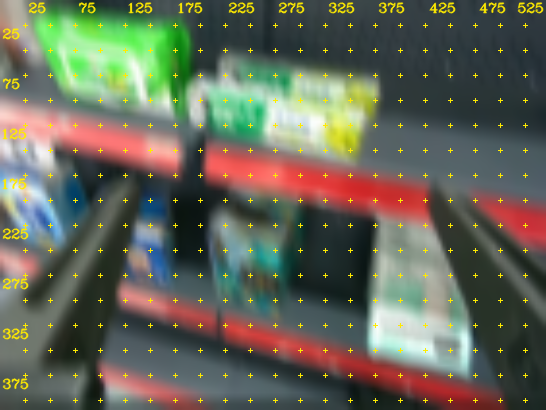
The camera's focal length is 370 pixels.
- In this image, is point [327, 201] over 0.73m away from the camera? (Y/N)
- N.
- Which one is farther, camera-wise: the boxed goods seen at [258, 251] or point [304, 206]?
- Point [304, 206].
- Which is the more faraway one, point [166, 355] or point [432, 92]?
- Point [166, 355].
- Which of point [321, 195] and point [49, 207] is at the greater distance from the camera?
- Point [49, 207].
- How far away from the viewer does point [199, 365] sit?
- 0.936m.
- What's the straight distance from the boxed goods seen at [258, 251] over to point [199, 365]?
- 0.503m.
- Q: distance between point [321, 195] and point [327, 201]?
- 0.009m.
